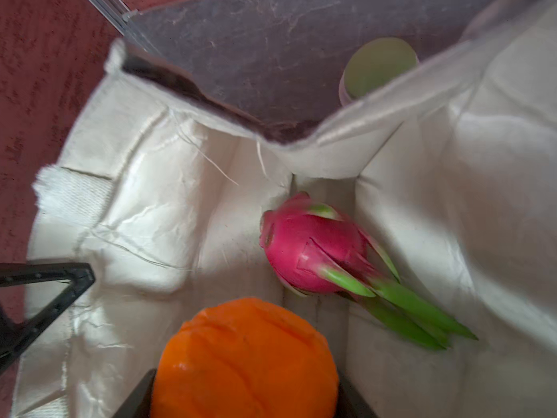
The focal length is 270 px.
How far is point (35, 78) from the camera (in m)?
0.493
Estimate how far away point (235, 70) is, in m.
0.424
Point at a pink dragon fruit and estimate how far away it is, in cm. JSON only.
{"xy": [313, 242], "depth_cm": 23.3}
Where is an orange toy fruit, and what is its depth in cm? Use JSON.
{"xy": [247, 386], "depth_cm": 8.0}
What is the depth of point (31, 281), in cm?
17.4
